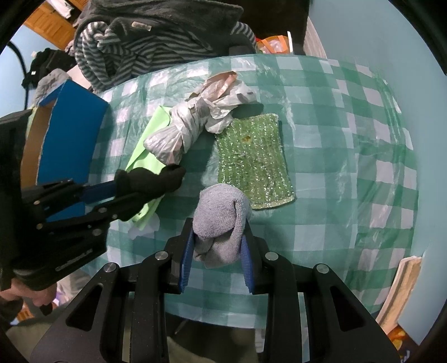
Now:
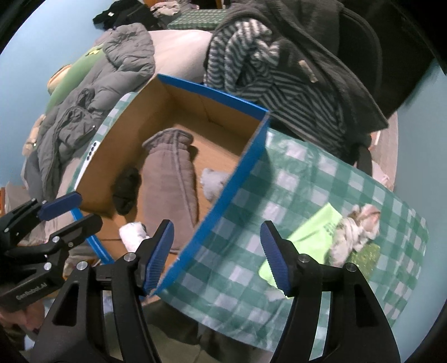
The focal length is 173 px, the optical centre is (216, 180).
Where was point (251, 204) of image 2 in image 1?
[103, 151]
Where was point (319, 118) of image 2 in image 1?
[182, 53]
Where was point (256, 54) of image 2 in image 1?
[98, 44]
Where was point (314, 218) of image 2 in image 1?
[147, 127]
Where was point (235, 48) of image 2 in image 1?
[88, 51]
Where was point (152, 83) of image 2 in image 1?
[39, 111]
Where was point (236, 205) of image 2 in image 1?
[95, 159]
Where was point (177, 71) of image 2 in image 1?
hidden
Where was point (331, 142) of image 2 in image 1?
hidden
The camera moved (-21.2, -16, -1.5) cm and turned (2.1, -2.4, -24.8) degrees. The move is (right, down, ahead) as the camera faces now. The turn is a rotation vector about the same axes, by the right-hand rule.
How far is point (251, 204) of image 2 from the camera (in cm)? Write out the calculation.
Match in image 1: (103, 151)
Lens distortion: too large to triangulate
Depth ≈ 28.1 cm
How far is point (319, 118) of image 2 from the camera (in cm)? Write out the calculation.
Match in image 1: (182, 53)
Lens distortion: too large to triangulate
Depth ≈ 39.3 cm
